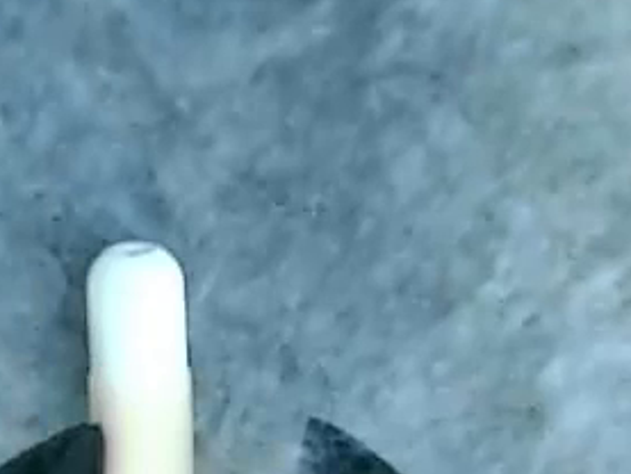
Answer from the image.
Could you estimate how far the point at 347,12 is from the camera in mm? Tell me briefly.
Looks like 117 mm.
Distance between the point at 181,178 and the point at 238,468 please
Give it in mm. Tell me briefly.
Looks like 38 mm.
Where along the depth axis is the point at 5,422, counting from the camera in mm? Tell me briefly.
Roughly 124 mm.
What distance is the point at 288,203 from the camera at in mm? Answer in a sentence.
The point at 288,203 sits about 122 mm away.
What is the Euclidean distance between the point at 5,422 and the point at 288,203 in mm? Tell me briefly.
Close to 45 mm.
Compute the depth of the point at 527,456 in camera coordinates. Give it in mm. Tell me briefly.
Looks like 135 mm.
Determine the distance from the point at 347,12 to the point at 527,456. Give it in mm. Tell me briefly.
About 61 mm apart.
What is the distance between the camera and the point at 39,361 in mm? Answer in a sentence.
It's about 123 mm away.
